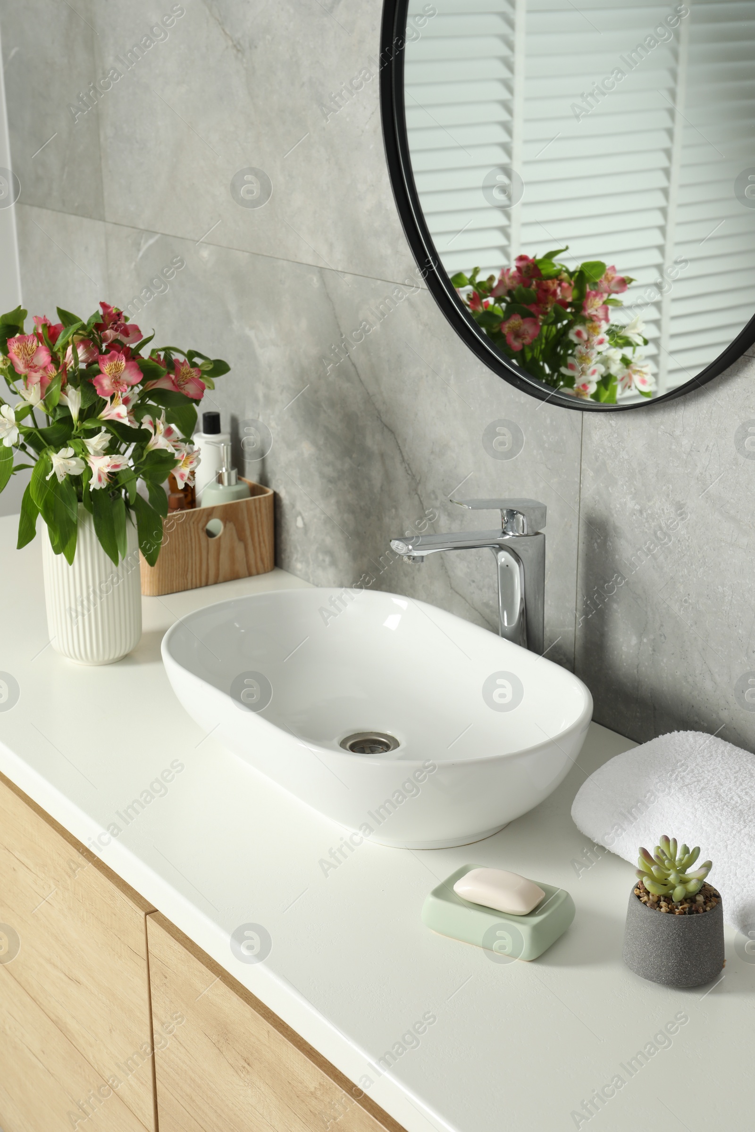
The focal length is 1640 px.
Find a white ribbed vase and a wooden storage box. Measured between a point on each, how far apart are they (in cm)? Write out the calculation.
White ribbed vase: at (93, 597), depth ≈ 184.2 cm
Wooden storage box: at (213, 545), depth ≈ 211.1 cm
Offset in the image plane ≈ 12.4 cm
Depth offset = 211.1 − 184.2 = 26.9 cm
Distance = √(offset in the image plane² + depth offset²) = √(12.4² + 26.9²) = 29.6 cm
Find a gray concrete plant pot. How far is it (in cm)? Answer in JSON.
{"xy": [674, 944], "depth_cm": 130.2}
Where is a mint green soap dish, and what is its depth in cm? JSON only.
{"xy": [498, 923], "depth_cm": 135.4}
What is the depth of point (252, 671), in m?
1.792
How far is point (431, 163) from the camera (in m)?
1.768
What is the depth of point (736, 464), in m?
1.520
